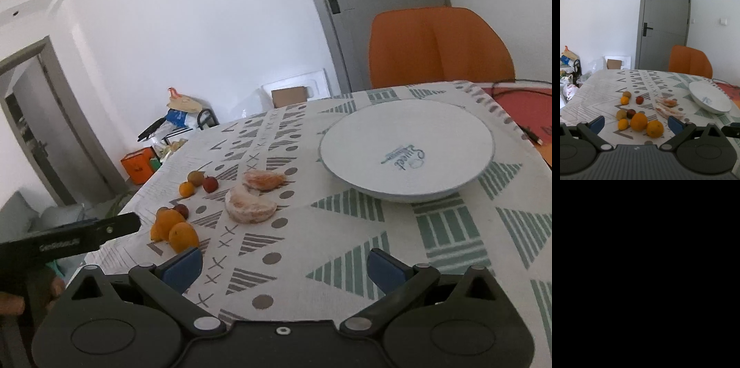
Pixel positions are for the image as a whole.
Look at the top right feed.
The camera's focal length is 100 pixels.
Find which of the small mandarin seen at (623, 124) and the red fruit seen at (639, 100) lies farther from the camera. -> It's the red fruit.
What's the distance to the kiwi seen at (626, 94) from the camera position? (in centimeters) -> It's about 31.9 centimeters away.
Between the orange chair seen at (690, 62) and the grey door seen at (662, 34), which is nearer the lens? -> Pretty sure it's the orange chair.
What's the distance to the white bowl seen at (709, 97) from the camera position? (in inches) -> It's about 14.5 inches away.
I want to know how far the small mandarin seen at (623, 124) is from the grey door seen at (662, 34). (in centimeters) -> It comes to 170.5 centimeters.
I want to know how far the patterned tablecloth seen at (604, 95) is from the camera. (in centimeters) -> About 33.3 centimeters from the camera.
